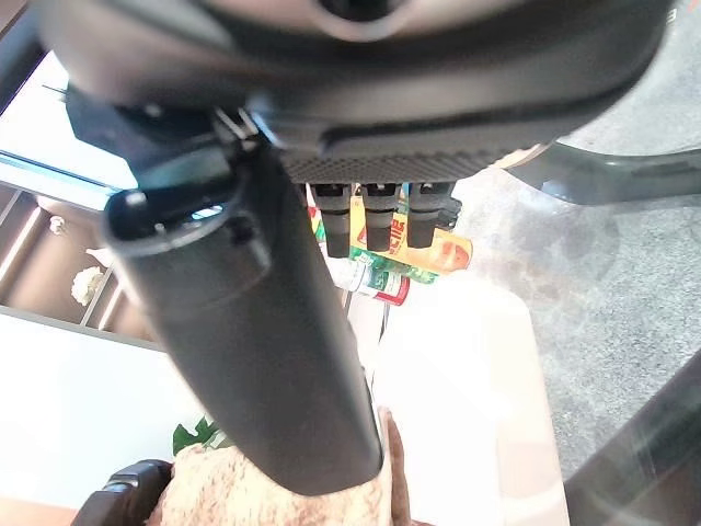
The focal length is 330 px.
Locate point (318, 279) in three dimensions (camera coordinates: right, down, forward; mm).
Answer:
(-7, 1, 66)

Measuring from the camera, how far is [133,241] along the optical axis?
0.051 m

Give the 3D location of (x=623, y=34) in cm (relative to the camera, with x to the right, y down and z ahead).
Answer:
(3.5, -3.1, 4.1)

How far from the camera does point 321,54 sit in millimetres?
43

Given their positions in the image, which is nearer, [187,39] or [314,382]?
[187,39]

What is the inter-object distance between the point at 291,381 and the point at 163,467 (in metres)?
0.170

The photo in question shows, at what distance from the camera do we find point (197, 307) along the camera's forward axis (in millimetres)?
55

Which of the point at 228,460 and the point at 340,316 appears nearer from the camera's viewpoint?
the point at 340,316

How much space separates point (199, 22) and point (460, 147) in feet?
0.140

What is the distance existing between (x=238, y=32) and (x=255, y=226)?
25 millimetres

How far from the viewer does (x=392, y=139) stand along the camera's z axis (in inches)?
2.15

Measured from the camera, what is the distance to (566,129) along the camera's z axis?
54mm

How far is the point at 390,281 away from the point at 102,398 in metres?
1.297

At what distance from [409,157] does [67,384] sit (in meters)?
1.629

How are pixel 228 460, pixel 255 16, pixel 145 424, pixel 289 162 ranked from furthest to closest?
pixel 145 424 → pixel 228 460 → pixel 289 162 → pixel 255 16

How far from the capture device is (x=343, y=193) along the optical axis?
0.123m

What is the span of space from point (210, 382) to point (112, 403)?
1530 millimetres

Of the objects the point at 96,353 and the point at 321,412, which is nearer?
the point at 321,412

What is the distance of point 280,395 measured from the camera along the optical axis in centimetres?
6.8

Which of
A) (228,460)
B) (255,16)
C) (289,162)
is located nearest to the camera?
(255,16)

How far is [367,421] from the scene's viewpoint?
0.091 meters

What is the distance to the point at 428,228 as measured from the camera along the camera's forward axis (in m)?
0.142

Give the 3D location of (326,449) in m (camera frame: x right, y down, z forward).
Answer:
(-0.006, 0.044, 0.084)
